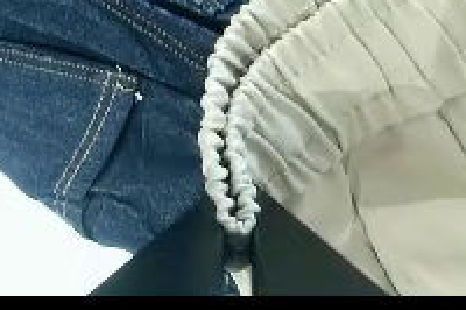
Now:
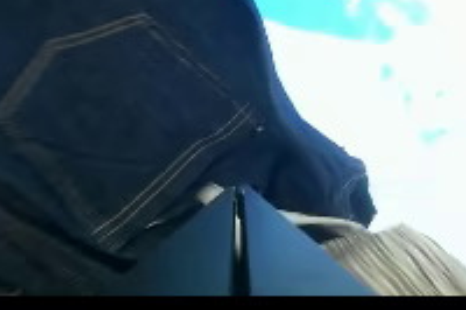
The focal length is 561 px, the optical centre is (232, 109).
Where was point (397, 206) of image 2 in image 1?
out of view
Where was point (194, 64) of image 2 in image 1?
out of view
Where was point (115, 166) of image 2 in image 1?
out of view
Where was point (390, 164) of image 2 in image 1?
out of view
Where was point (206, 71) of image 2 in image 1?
out of view
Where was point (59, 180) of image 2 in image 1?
out of view
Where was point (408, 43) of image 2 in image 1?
out of view
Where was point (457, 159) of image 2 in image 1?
out of view
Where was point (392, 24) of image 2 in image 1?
out of view
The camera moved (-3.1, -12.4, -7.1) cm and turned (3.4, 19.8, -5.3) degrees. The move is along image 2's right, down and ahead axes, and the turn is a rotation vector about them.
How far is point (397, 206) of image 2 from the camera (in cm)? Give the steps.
Match in image 1: out of view, so can't triangulate
Estimated depth ≈ 39.9 cm
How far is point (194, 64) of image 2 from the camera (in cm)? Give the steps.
Match in image 1: out of view, so can't triangulate
Estimated depth ≈ 39.7 cm
